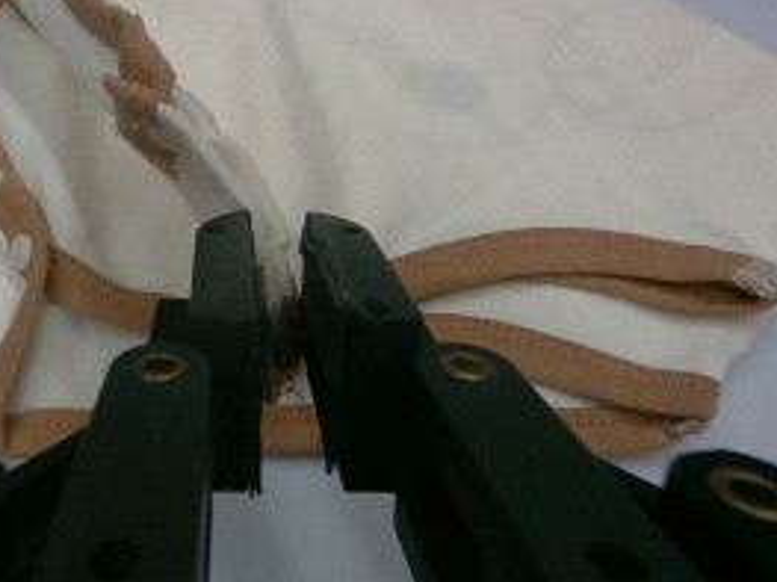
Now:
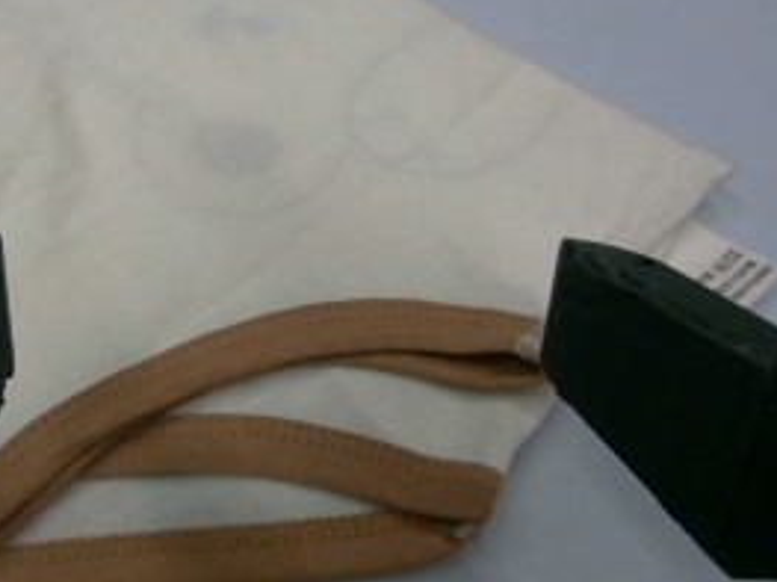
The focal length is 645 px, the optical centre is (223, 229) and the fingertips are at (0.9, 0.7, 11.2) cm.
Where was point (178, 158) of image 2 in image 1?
[392, 92]
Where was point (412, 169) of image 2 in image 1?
[614, 119]
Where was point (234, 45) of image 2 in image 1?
out of view
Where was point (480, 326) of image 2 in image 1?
[692, 259]
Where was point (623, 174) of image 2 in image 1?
out of view
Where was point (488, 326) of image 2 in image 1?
[701, 260]
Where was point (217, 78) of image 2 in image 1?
[421, 24]
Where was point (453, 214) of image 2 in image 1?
[657, 161]
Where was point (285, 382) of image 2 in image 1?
[505, 293]
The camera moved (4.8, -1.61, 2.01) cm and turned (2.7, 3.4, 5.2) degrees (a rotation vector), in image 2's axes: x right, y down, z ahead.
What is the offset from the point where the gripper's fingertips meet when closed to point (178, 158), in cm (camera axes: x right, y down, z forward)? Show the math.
Same point in image 1: (392, 92)
Lens distortion: small
Without the rotation = (392, 92) rotated by (-2.7, -3.4, -5.2) degrees = (339, 112)
Disparity in x = 339 - 178 = 161 px
Pixels from centre = 339 - 223 = 116 px
Depth = (focal length × move right - pixels from centre × move ahead) / disparity = (645 × 4.8 - 116 × 2.01) / 161 = (3096 - 233.16) / 161 = 2862.84 / 161 = 17.8 cm
Right of the camera = (x - centre x) × depth / focal length = (178 - 223) × 17.8 / 645 = -1.2 cm
Down from the camera = (y - centre y) × depth / focal length = (158 - 229) × 17.8 / 645 = -2.0 cm
Offset = (right, down, depth) - fingertips = (-1.2, -2.0, 17.8) - (0.9, 0.7, 11.2) = (-2.1, -2.7, 6.6) cm
Would the fingertips close on that exact spot? no
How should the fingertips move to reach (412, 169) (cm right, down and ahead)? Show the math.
Same point in image 1: (614, 119)
Lens distortion: small
Without the rotation = (614, 119) rotated by (-2.7, -3.4, -5.2) degrees = (551, 121)
Disparity in x = 551 - 412 = 139 px
Pixels from centre = 551 - 223 = 328 px
Depth = (focal length × move right - pixels from centre × move ahead) / disparity = (645 × 4.8 - 328 × 2.01) / 139 = (3096 - 659.28) / 139 = 2436.72 / 139 = 17.5 cm
Right of the camera = (x - centre x) × depth / focal length = (412 - 223) × 17.5 / 645 = 5.1 cm
Down from the camera = (y - centre y) × depth / focal length = (169 - 229) × 17.5 / 645 = -1.6 cm
Offset = (right, down, depth) - fingertips = (5.1, -1.6, 17.5) - (0.9, 0.7, 11.2) = (4.2, -2.3, 6.3) cm
Would the fingertips close on that exact spot? no
